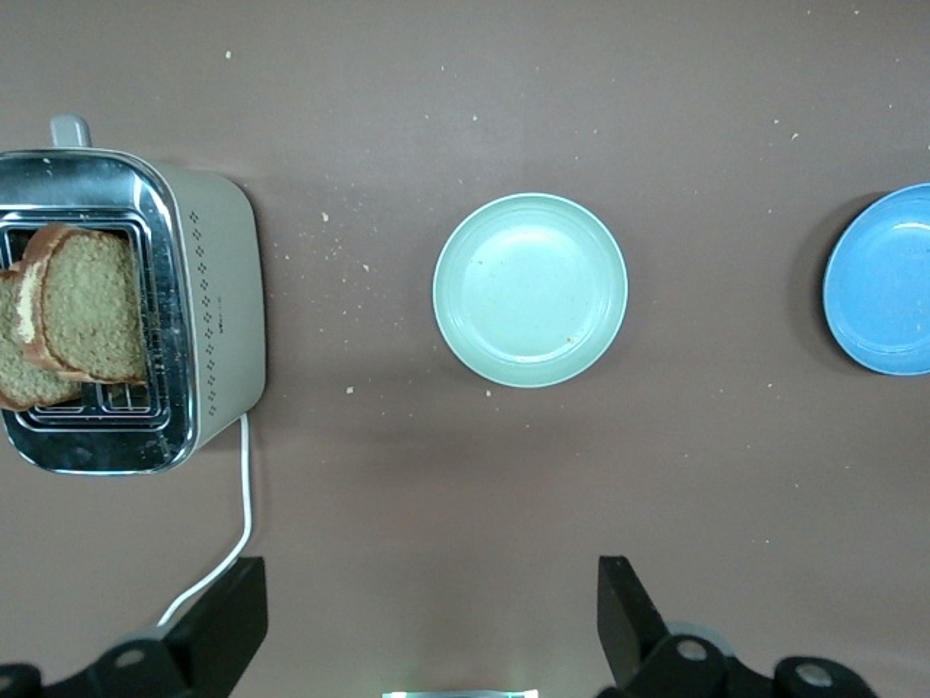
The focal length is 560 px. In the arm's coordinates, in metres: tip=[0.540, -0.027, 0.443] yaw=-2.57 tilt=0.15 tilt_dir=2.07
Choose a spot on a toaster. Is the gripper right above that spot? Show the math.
Toaster: pixel (185, 221)
Spot straight below the gripper: (464, 315)
Error right in the image ≈ -0.205 m
Error up in the image ≈ 0.103 m
Image right, in the arm's axes = (cos(yaw), sin(yaw)) = (cos(-2.57), sin(-2.57)) = (-0.841, -0.541)
Image up, in the arm's axes = (-sin(yaw), cos(yaw)) = (0.541, -0.841)
Move = error right × image right + error up × image up = -0.205 × (-0.841, -0.541) + 0.103 × (0.541, -0.841) = (0.228, 0.024) m
Target = tip + move = (0.540, -0.027) + (0.228, 0.024) = (0.768, -0.003) m
Length of the move = √(0.228² + 0.024²) = 0.229 m
Lined up (within 0.02 m)? 0.229 ≥ 0.02, so no
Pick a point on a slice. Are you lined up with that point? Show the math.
Slice: pixel (79, 327)
Spot straight below the gripper: (464, 315)
Error right in the image ≈ -0.261 m
Error up in the image ≈ 0.034 m (as if seen from straight overhead; perspective puts the point's pixel below the landing spot)
Image right, in the arm's axes = (cos(yaw), sin(yaw)) = (cos(-2.57), sin(-2.57)) = (-0.841, -0.541)
Image up, in the arm's axes = (-sin(yaw), cos(yaw)) = (0.541, -0.841)
Move = error right × image right + error up × image up = -0.261 × (-0.841, -0.541) + 0.034 × (0.541, -0.841) = (0.238, 0.113) m
Target = tip + move = (0.540, -0.027) + (0.238, 0.113) = (0.778, 0.086) m
Length of the move = √(0.238² + 0.113²) = 0.263 m
Lined up (within 0.02 m)? 0.263 ≥ 0.02, so no
